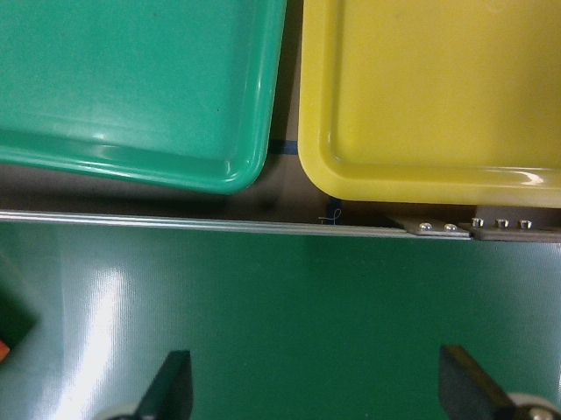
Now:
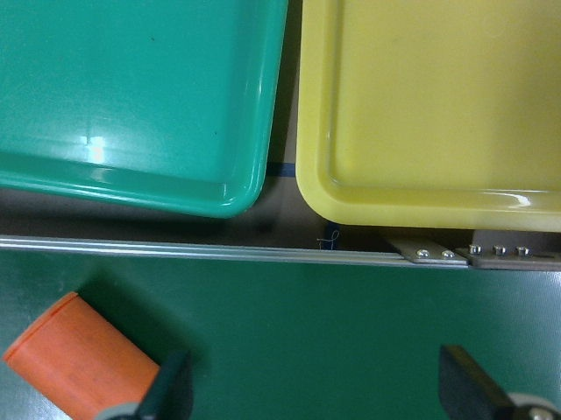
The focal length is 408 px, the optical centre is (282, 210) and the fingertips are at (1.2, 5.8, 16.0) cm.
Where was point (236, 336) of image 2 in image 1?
[236, 313]
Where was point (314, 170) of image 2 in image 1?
[316, 147]
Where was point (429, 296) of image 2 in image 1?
[432, 268]
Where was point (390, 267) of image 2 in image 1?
[393, 238]
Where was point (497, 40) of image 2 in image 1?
[499, 15]
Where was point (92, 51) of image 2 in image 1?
[93, 27]
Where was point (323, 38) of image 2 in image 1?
[325, 11]
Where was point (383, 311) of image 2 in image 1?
[385, 283]
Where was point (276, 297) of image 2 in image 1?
[278, 270]
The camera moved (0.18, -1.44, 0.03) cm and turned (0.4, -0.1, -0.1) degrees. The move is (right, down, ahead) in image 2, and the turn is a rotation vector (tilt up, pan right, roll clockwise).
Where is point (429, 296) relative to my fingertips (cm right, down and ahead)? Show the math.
In image 1: (432, 268)
Lens distortion: small
Corrected for the turn = (432, 268) rotated by (-0.4, 0.1, 0.1) degrees = (433, 271)
Shift in y = 271 − 296 = -25 px
Pixels from centre = 271 − 210 = 61 px
Depth = (focal length × move down − pixels from centre × move ahead) / shift = (408 × (-1.44) − 61 × 0.03) / (-25) = (-587.52 − 1.83) / (-25) = -589.35 / (-25) = 23.6 cm
Right of the camera = (x − centre x) × depth / focal length = (429 − 282) × 23.6 / 408 = 8.5 cm
Down from the camera = (y − centre y) × depth / focal length = (296 − 210) × 23.6 / 408 = 5.0 cm
Offset = (right, down, depth) − fingertips = (8.5, 5.0, 23.6) − (1.2, 5.8, 16.0) = (7.3, -0.8, 7.6) cm
Between the fingers? no
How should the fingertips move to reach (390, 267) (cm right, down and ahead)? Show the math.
In image 1: (393, 238)
Lens distortion: small
Corrected for the turn = (393, 238) rotated by (-0.4, 0.1, 0.1) degrees = (394, 241)
Shift in y = 241 − 267 = -26 px
Pixels from centre = 241 − 210 = 31 px
Depth = (focal length × move down − pixels from centre × move ahead) / shift = (408 × (-1.44) − 31 × 0.03) / (-26) = (-587.52 − 0.93) / (-26) = -588.45 / (-26) = 22.6 cm
Right of the camera = (x − centre x) × depth / focal length = (390 − 282) × 22.6 / 408 = 6.0 cm
Down from the camera = (y − centre y) × depth / focal length = (267 − 210) × 22.6 / 408 = 3.2 cm
Offset = (right, down, depth) − fingertips = (6.0, 3.2, 22.6) − (1.2, 5.8, 16.0) = (4.8, -2.6, 6.6) cm
Between the fingers? no
